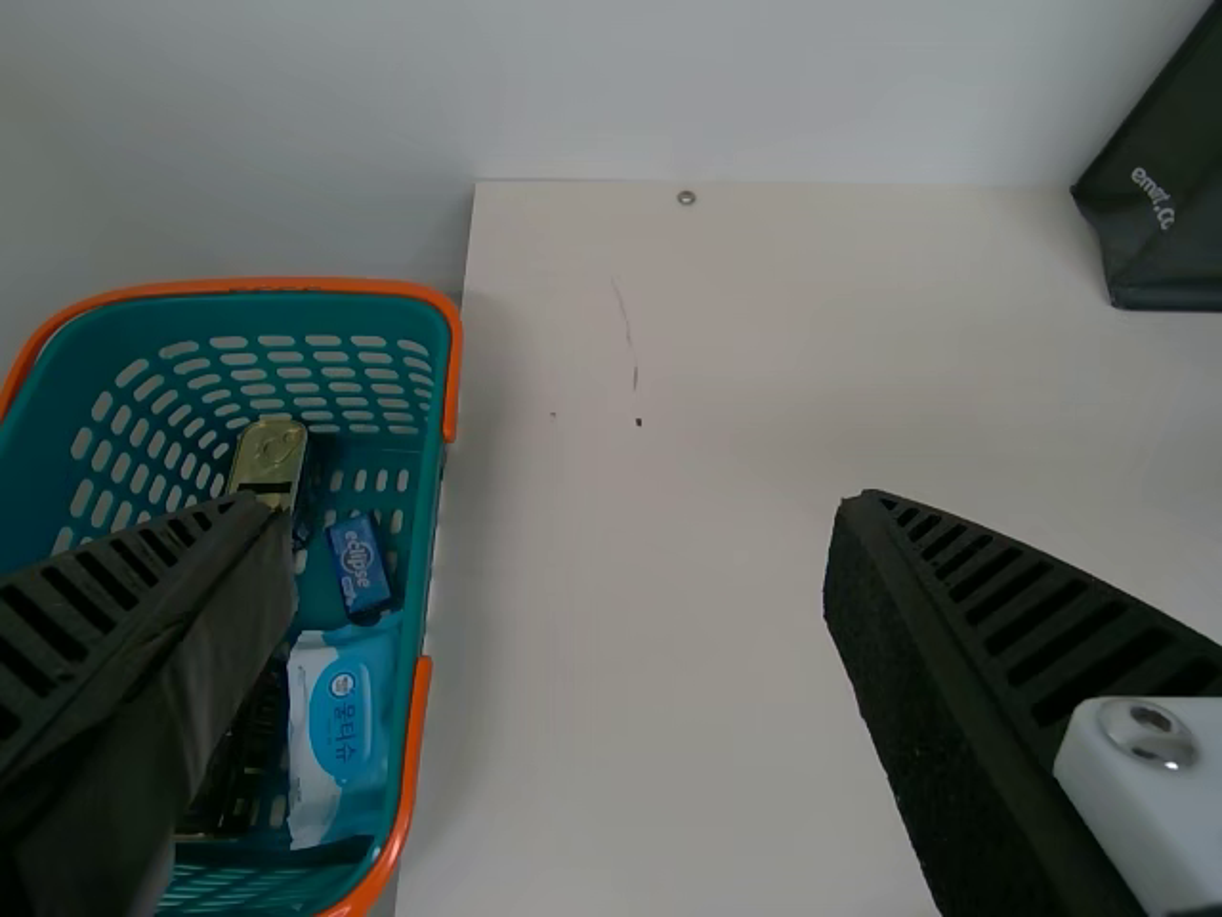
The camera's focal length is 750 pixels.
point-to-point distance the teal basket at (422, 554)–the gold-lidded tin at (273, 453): 0.25 meters
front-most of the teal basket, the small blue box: The teal basket
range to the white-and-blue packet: 0.49 meters
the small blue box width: 0.04 meters
